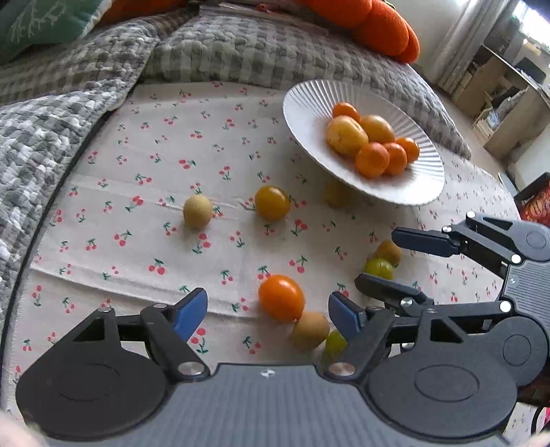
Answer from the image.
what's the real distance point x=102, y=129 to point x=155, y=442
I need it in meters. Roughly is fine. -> 0.32
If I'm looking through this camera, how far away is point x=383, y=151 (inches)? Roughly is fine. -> 9
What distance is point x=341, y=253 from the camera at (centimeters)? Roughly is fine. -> 22
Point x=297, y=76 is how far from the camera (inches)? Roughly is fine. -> 12
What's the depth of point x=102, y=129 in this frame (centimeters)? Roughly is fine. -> 24
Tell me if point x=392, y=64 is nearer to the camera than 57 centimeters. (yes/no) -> Yes
